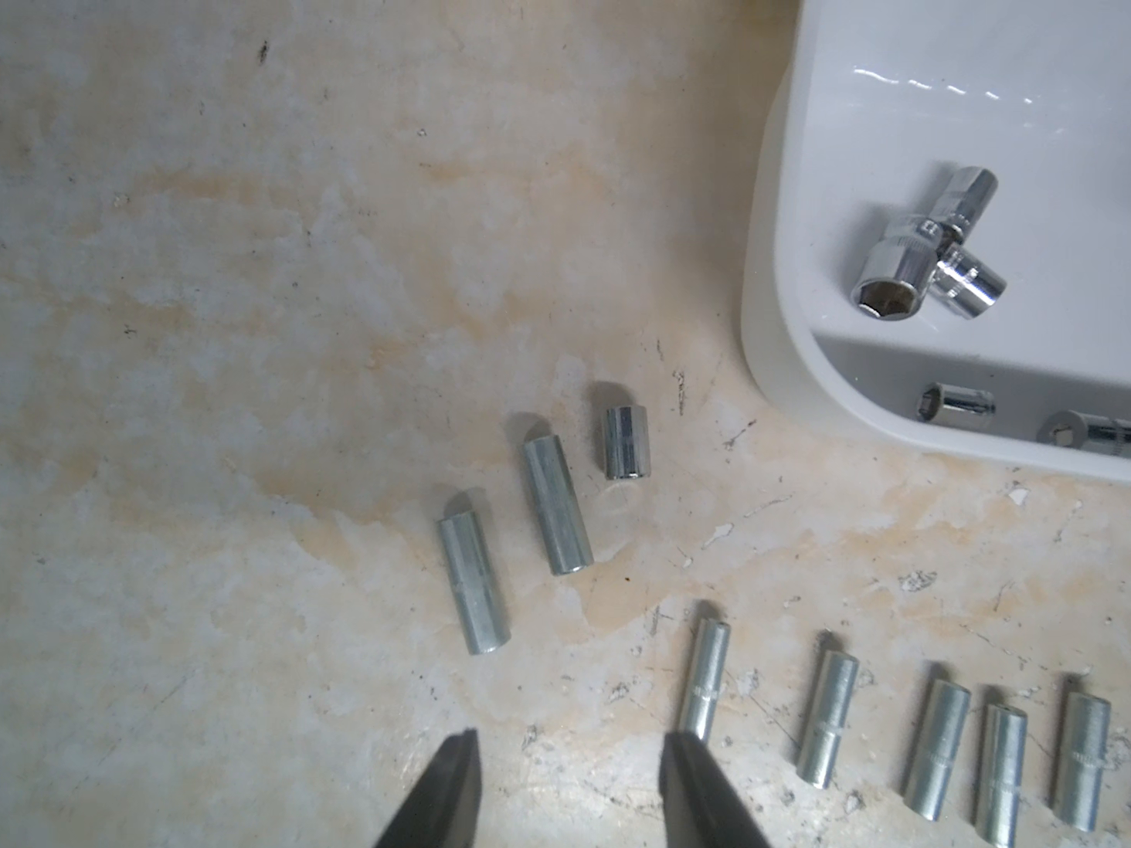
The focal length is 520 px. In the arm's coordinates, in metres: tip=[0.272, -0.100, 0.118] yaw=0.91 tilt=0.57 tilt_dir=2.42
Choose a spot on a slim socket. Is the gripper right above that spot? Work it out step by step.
Slim socket: pixel (837, 664)
Spot straight below the gripper: (575, 633)
Gap right in the image ≈ 0.099 m
Gap up in the image ≈ -0.010 m
Image right, in the arm's axes = (cos(yaw), sin(yaw)) = (cos(0.91), sin(0.91)) = (0.614, 0.790)
Image up, in the arm's axes = (-sin(yaw), cos(yaw)) = (-0.790, 0.614)
Move = gap right * image right + gap up * image up = 0.099 * (0.614, 0.790) + (-0.010) * (-0.790, 0.614) = (0.069, 0.072) m
Target = tip + move = (0.272, -0.100) + (0.069, 0.072) = (0.341, -0.028) m
Distance to move = sqrt(0.069^2 + 0.072^2) = 0.100 m
Lined up (within 0.02 m)? 0.100 >= 0.02, so no
